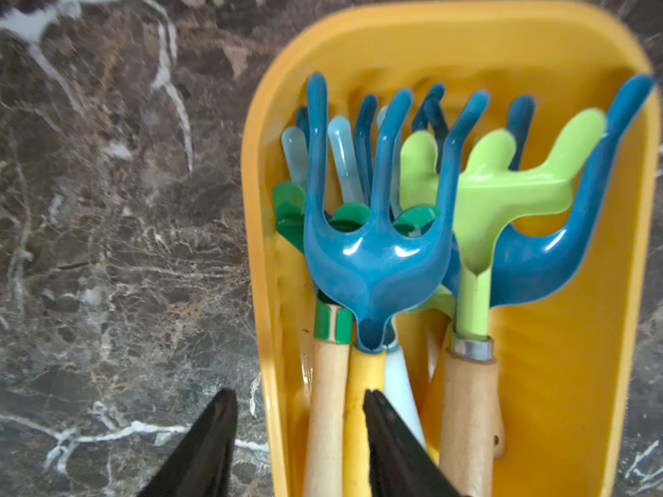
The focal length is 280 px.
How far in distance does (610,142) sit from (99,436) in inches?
11.65

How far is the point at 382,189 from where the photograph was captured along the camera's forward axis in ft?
0.361

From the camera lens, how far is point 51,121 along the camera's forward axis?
132 millimetres

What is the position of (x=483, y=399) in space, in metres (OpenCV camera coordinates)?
(0.061, 0.058, 0.123)

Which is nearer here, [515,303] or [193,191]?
[515,303]

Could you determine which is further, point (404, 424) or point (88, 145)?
point (88, 145)

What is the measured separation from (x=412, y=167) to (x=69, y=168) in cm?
17.8

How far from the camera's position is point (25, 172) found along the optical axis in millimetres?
133

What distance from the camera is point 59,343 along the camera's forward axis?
0.150 metres

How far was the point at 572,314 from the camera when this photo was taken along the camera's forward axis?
14.5 centimetres

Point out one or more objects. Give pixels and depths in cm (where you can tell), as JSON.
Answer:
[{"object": "blue hand rake", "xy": [375, 258], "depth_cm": 10.8}, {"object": "storage box", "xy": [254, 171]}]

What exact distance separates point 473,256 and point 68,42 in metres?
0.221

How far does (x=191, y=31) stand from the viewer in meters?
0.139

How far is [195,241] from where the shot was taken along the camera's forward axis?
157 mm

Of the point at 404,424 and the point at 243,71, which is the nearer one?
the point at 404,424

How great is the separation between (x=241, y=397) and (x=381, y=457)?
0.130 m

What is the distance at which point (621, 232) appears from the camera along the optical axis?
127 mm

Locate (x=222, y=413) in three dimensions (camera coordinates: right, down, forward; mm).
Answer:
(-33, 46, 79)
